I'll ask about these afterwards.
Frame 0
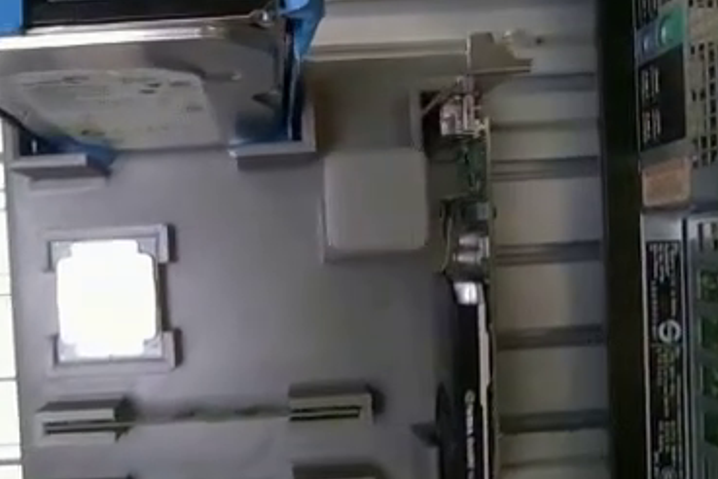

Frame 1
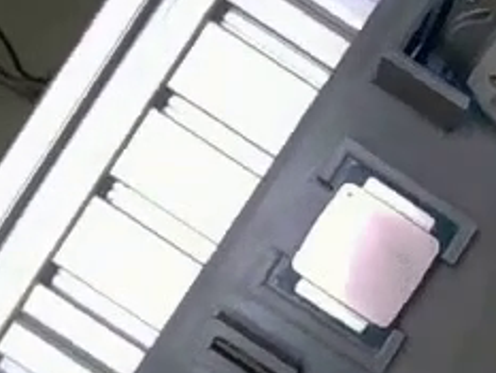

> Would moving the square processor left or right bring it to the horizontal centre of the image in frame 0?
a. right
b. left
a.
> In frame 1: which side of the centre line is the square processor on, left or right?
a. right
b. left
a.
